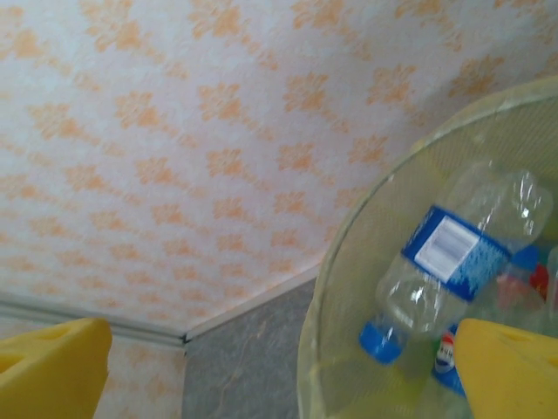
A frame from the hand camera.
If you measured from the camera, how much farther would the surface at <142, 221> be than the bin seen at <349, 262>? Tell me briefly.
Looks like 10.8 inches.
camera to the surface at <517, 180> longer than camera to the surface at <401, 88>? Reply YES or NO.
NO
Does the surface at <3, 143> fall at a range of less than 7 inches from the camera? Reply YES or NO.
NO
